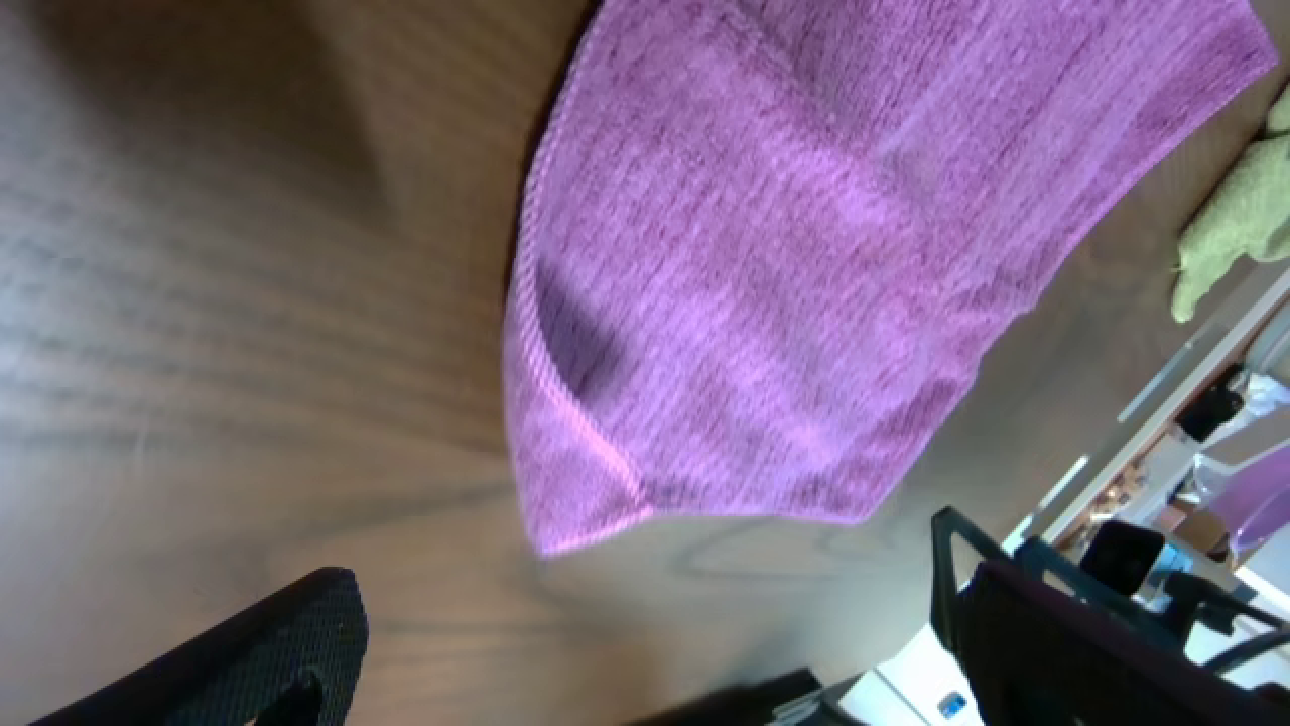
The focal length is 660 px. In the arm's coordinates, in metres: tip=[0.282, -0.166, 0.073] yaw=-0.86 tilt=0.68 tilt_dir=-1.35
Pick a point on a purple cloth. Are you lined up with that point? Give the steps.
Purple cloth: at (831, 172)
Going straight down, the gripper lands at: (421, 296)
Error right in the image ~ 0.124 m
Error up in the image ~ -0.003 m
Image right, in the arm's axes = (cos(yaw), sin(yaw)) = (cos(-0.86), sin(-0.86)) = (0.652, -0.758)
Image up, in the arm's axes = (-sin(yaw), cos(yaw)) = (0.758, 0.652)
Move = error right * image right + error up * image up = 0.124 * (0.652, -0.758) + (-0.003) * (0.758, 0.652) = (0.079, -0.096) m
Goal = tip + move = (0.282, -0.166) + (0.079, -0.096) = (0.361, -0.262) m
Length of the move = sqrt(0.079**2 + (-0.096)**2) = 0.124 m
Lined up (within 0.02 m)? 0.124 >= 0.02, so no
